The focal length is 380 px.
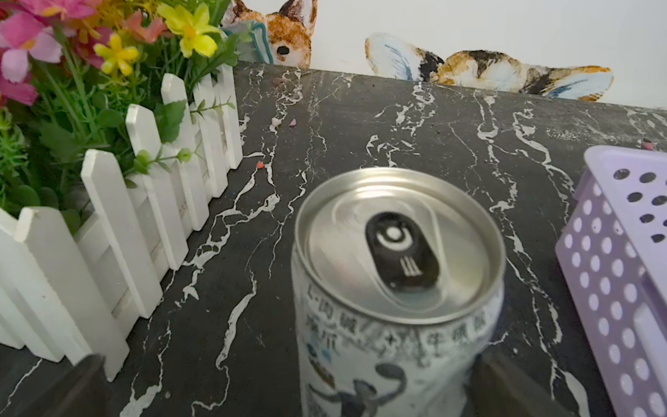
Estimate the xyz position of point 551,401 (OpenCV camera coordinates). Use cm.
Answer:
(4.3, 3.5, 8.6)

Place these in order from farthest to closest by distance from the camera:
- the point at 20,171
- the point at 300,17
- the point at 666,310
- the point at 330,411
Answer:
the point at 300,17
the point at 666,310
the point at 20,171
the point at 330,411

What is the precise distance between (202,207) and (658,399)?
271 mm

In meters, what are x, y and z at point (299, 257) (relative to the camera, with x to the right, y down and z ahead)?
(-0.008, 0.010, 0.089)

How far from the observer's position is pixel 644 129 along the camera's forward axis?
0.434 m

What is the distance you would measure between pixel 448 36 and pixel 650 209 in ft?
0.956

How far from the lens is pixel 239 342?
9.31 inches

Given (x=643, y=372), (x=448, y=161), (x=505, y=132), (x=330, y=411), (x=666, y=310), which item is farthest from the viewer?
(x=505, y=132)

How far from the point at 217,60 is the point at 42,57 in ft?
0.347

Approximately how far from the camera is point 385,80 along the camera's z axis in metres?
0.483

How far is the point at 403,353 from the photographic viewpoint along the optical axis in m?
0.085

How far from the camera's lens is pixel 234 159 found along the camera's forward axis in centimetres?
33.4

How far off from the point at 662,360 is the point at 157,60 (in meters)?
0.287

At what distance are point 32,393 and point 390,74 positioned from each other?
474mm

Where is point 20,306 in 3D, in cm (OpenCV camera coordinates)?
(-15.6, 4.6, 18.0)

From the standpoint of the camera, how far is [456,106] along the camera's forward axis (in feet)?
1.464

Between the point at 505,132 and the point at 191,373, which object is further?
the point at 505,132

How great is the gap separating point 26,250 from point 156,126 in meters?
0.089

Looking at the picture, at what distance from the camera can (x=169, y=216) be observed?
237 millimetres

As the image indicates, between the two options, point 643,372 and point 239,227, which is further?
point 239,227

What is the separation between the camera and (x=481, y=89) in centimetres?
47.7

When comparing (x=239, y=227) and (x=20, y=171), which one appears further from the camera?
(x=239, y=227)

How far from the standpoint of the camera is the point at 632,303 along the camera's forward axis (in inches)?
8.22
